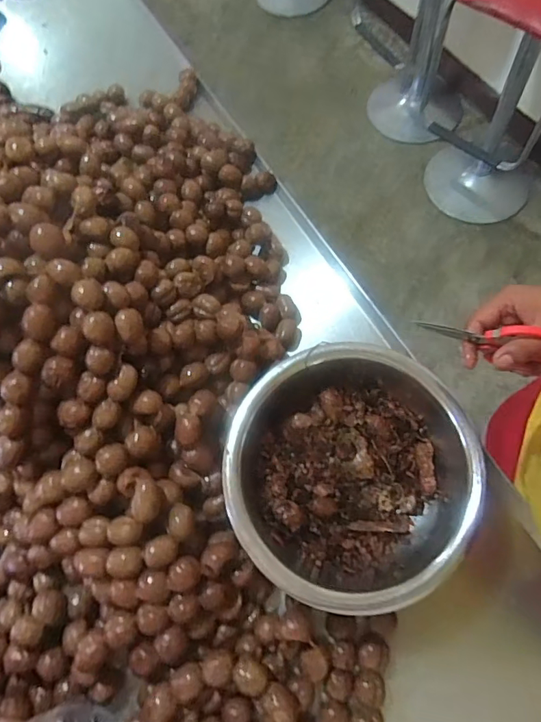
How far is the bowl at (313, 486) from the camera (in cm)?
59.8
